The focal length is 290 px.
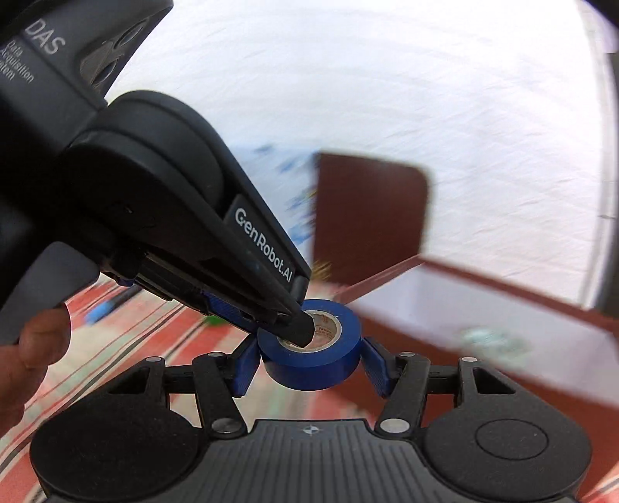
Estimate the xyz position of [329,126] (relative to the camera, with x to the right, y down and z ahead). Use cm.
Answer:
(2.6, -25.7, 45.1)

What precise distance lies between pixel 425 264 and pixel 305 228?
0.741ft

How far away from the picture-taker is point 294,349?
11.7cm

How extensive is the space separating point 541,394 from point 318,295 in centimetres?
35.3

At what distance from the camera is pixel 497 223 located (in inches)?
18.03

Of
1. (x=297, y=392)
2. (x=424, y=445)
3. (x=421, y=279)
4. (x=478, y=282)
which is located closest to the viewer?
(x=424, y=445)

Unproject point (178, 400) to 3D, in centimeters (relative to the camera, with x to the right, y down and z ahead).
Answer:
(-12.0, 11.0, 21.6)

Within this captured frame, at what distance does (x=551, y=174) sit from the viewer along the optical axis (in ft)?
1.336

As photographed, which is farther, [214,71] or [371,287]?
[214,71]

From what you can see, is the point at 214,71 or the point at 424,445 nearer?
the point at 424,445

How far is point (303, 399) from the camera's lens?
24.4 cm

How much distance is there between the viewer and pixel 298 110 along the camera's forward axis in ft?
1.470

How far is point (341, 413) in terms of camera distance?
9.04 inches

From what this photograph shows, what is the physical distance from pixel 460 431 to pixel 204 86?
0.618m

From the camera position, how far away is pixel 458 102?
1.323 feet

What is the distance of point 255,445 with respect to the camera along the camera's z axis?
0.166 ft

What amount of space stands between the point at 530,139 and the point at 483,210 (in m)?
0.192

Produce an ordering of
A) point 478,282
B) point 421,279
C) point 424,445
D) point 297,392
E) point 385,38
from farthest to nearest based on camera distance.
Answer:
point 385,38 > point 421,279 > point 478,282 > point 297,392 > point 424,445

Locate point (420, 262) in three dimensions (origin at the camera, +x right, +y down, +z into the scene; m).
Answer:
(0.131, -0.015, 0.339)

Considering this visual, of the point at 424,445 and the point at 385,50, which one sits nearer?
the point at 424,445

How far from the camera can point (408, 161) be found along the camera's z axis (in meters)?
0.451

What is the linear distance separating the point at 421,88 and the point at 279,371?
51.4 centimetres

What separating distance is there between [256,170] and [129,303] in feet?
0.990
